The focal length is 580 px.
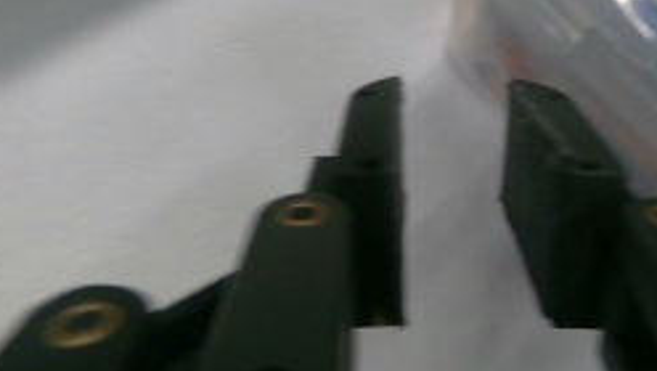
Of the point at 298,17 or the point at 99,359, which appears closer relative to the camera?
the point at 99,359

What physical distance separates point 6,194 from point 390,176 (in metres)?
0.112

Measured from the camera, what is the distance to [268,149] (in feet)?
0.495

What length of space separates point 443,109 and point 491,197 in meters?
0.027

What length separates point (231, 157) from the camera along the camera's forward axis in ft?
0.497

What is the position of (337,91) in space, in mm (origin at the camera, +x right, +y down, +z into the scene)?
(3, -25, 155)

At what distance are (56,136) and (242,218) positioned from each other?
5.4 cm

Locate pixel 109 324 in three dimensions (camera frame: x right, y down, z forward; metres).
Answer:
(-0.023, 0.015, 0.067)

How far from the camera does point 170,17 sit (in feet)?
0.557

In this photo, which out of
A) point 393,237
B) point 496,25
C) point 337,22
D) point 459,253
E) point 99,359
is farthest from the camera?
point 337,22

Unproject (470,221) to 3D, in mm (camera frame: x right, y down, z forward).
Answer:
(35, 9, 138)

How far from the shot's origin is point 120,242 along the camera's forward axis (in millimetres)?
146

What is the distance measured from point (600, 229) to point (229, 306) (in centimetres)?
4.9

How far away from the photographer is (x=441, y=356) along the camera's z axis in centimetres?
12.8

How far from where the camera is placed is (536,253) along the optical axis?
8.5 centimetres

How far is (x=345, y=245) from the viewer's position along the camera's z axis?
7.3 centimetres

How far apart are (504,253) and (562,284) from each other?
0.185 feet

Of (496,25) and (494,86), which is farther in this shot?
(494,86)

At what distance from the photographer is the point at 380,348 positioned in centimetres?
13.0

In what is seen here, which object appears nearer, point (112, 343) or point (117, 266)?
point (112, 343)

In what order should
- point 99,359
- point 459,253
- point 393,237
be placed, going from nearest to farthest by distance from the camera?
1. point 99,359
2. point 393,237
3. point 459,253

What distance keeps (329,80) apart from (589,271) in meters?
0.097

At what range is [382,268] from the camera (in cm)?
8.5
